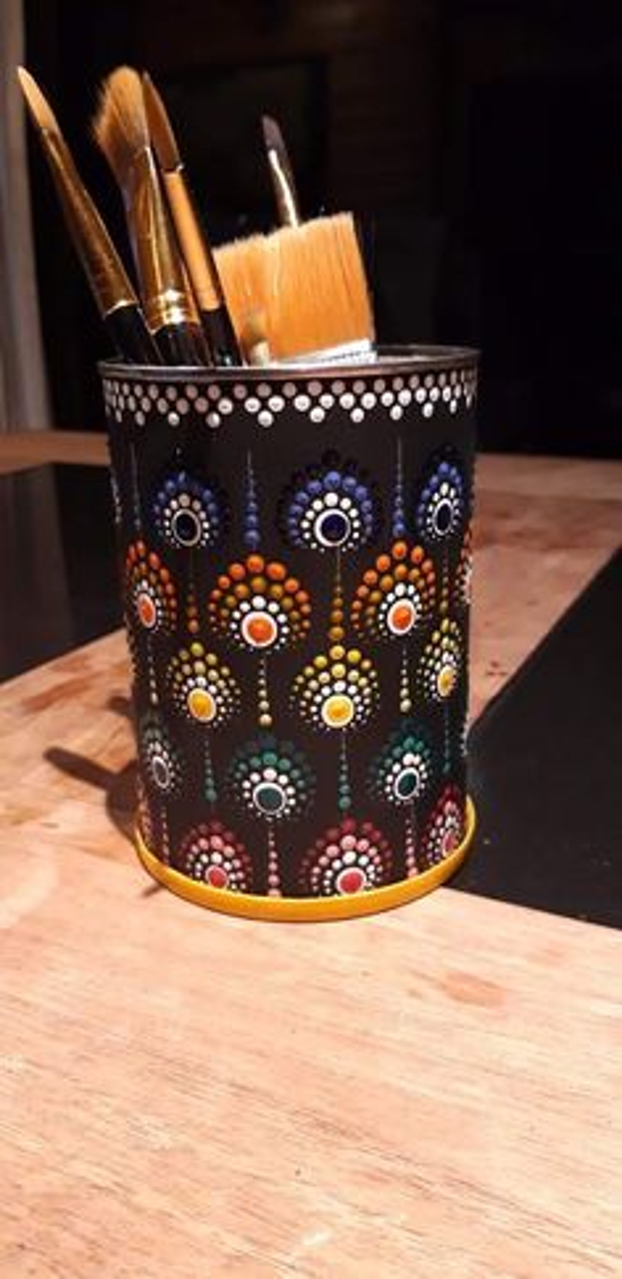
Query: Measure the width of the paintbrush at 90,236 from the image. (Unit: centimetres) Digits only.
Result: 0.7
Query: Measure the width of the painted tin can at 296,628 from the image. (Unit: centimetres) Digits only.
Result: 6.7
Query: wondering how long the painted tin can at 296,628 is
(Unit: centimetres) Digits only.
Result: 10.9
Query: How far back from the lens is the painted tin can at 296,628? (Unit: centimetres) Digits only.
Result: 35.1
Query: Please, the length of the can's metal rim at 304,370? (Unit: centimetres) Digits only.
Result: 7.3
